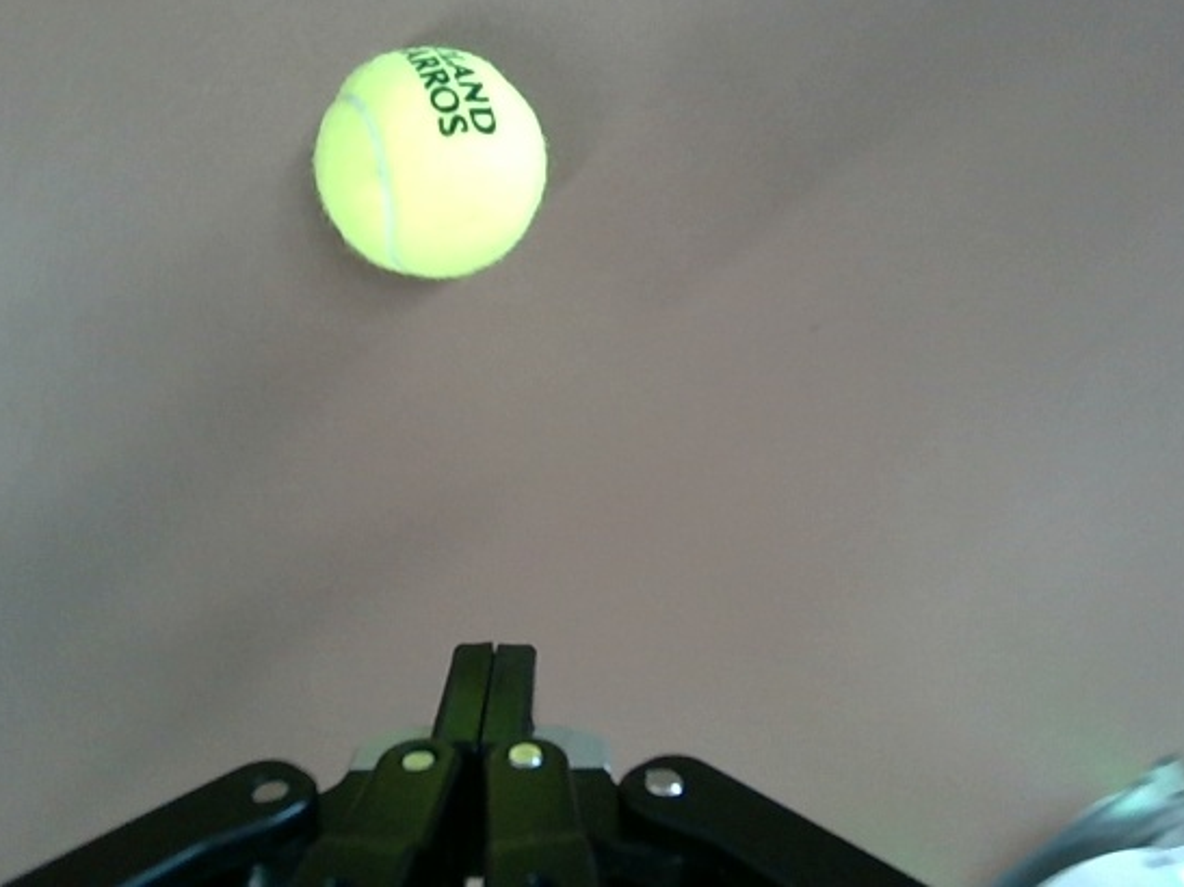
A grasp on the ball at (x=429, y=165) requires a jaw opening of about 7 cm.
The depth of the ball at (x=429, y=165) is 23 cm.
